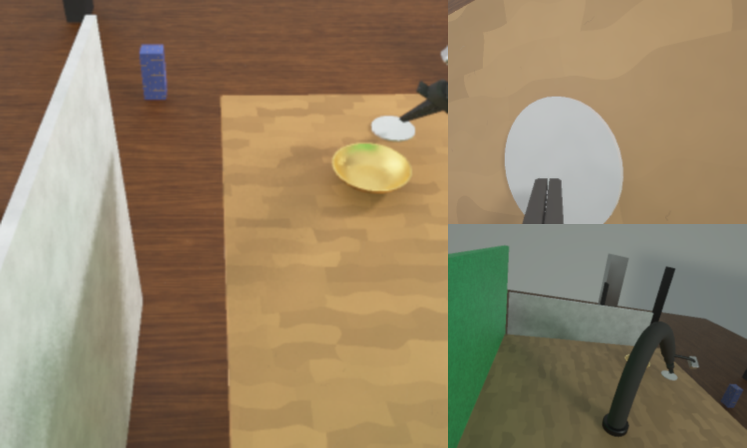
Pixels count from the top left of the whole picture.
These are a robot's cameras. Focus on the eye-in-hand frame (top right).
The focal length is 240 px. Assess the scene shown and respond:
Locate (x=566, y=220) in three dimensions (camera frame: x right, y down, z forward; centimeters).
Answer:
(-1.9, 6.4, 14.3)

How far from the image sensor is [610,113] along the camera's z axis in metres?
0.135

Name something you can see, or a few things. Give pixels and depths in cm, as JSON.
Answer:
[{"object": "coaster", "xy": [569, 156], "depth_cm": 14.2}]

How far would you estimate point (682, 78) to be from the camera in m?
0.120

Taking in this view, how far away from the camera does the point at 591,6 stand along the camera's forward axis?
5.49 inches

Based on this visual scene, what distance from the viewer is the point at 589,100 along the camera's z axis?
0.140m

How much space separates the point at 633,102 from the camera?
0.130 m

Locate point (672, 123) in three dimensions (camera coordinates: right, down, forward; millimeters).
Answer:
(36, 5, 122)

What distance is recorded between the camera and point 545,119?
0.490 ft

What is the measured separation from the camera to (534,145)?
0.153 metres

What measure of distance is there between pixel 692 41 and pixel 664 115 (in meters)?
0.038

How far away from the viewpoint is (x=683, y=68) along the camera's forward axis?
0.119 metres
